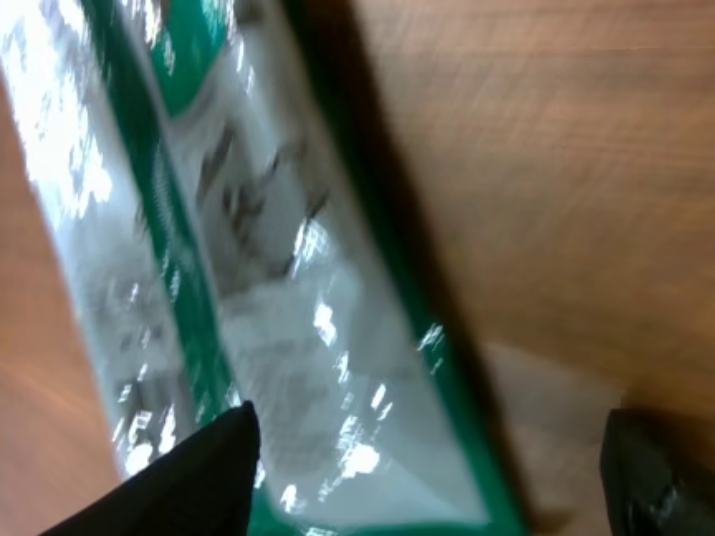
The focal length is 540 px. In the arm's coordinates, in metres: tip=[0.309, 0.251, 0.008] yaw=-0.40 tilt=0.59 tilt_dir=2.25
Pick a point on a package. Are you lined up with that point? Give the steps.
Package: at (224, 232)
Spot straight below the gripper: (466, 401)
Offset right in the image ~ -0.056 m
Offset up in the image ~ 0.030 m
Image right, in the arm's axes = (cos(yaw), sin(yaw)) = (cos(-0.40), sin(-0.40)) = (0.921, -0.389)
Image up, in the arm's axes = (-sin(yaw), cos(yaw)) = (0.389, 0.921)
Move = offset right * image right + offset up * image up = -0.056 * (0.921, -0.389) + 0.030 * (0.389, 0.921) = (-0.040, 0.049) m
Target = tip + move = (0.309, 0.251) + (-0.040, 0.049) = (0.269, 0.300) m
Distance to move = sqrt((-0.040)**2 + 0.049**2) = 0.063 m
Lined up (within 0.02 m)? 0.063 >= 0.02, so no
